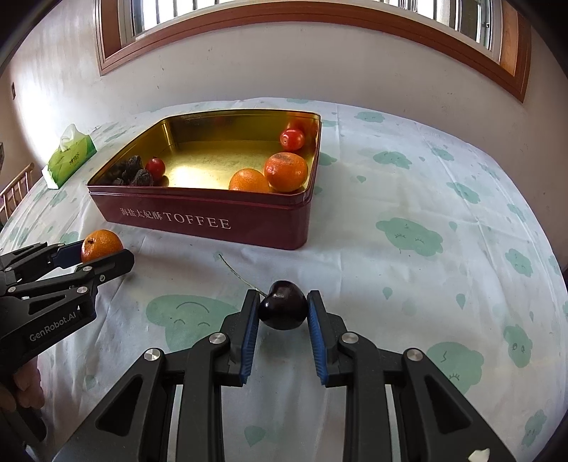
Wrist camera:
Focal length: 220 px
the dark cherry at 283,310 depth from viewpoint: 11 centimetres
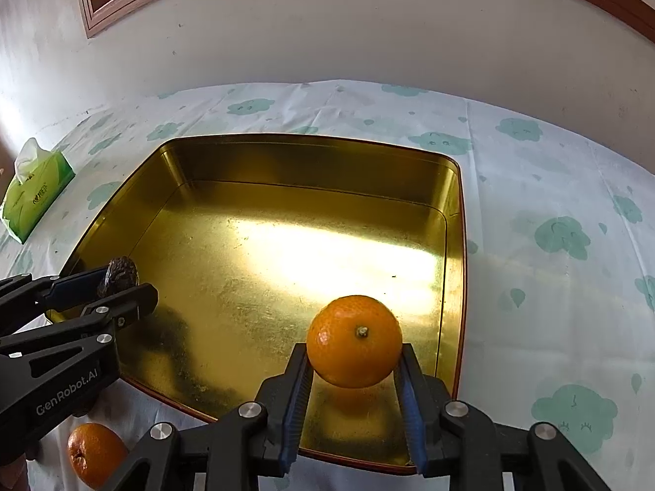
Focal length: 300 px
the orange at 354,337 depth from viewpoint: 10 centimetres
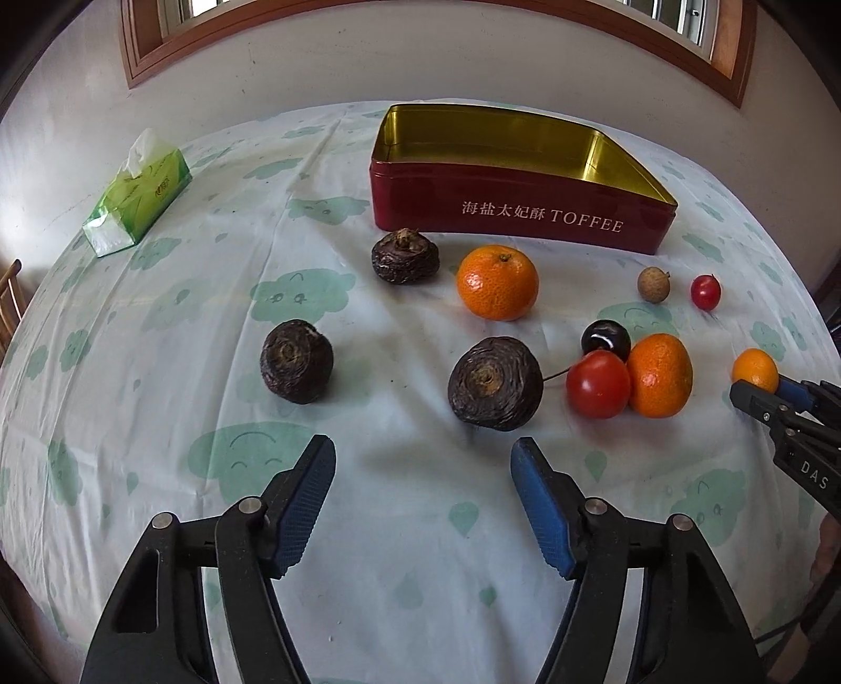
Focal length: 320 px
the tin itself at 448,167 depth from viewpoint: 17 centimetres
